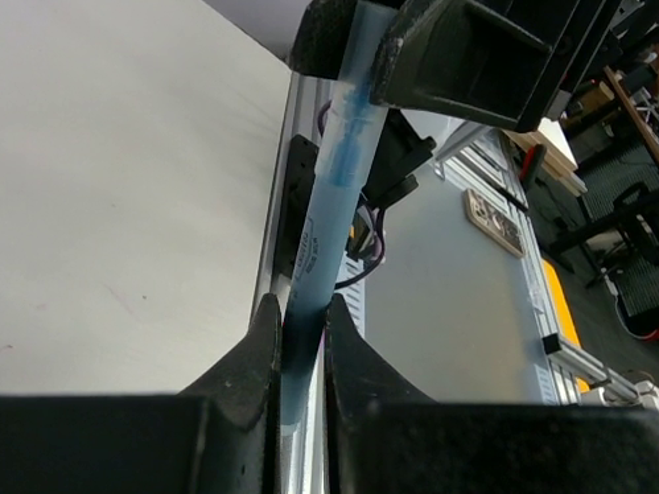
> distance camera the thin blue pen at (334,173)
10.9 centimeters
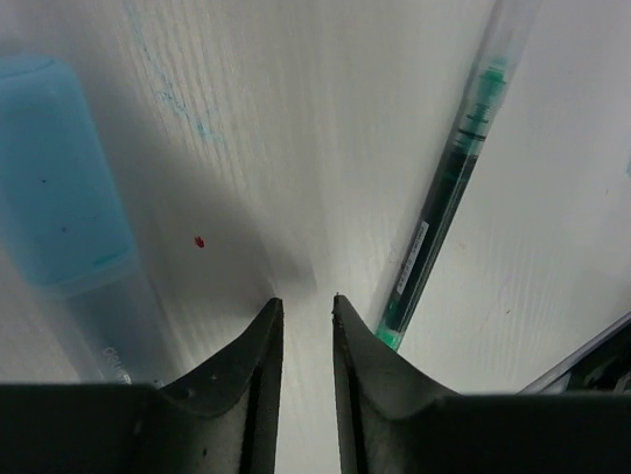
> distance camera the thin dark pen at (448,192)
16.3 centimeters
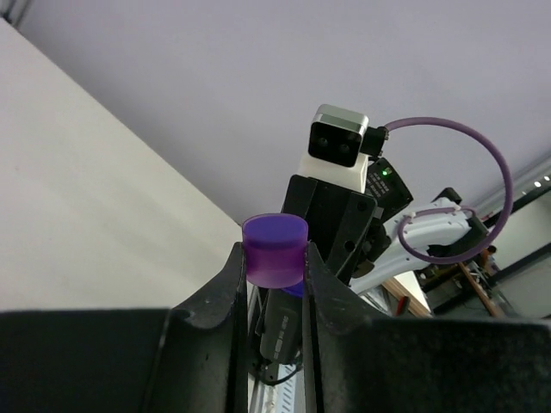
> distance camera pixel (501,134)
72.9 centimeters
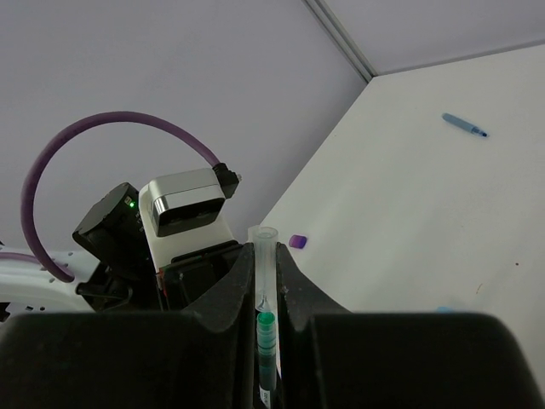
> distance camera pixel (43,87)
63.9 centimeters
